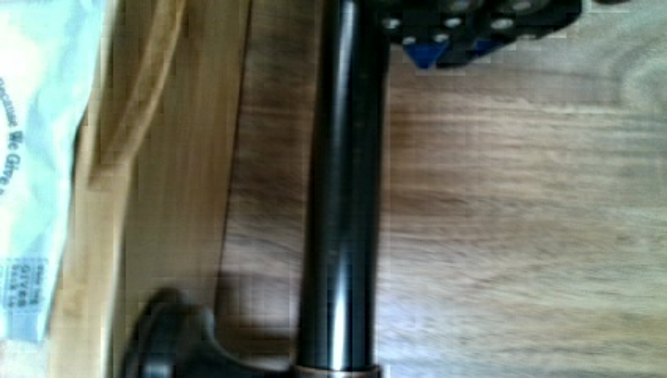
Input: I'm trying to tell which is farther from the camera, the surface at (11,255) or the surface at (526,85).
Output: the surface at (526,85)
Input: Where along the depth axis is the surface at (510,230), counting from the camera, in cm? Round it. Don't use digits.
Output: twenty centimetres
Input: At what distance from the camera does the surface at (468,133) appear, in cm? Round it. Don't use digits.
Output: twenty-one centimetres
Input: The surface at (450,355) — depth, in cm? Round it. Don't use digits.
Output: nineteen centimetres
